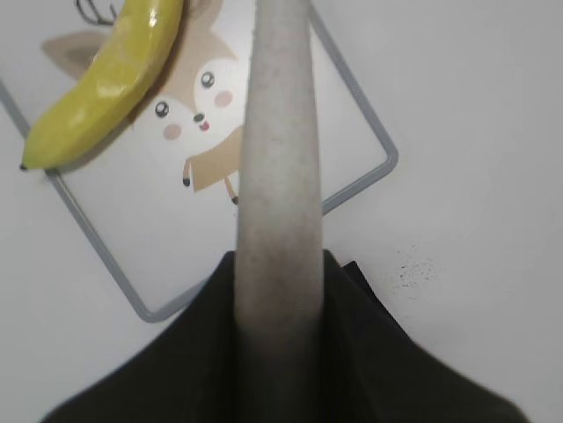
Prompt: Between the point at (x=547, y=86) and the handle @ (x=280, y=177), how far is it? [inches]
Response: Approximately 12 in.

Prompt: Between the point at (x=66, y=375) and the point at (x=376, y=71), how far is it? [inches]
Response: Approximately 13 in.

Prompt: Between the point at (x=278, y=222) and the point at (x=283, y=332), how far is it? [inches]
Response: Approximately 1 in.

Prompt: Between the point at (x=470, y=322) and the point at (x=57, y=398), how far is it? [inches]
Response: Approximately 13 in.

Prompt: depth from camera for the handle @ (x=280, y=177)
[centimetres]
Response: 9 cm or so.

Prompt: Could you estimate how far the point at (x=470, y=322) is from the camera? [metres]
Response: Estimated at 0.33 m.

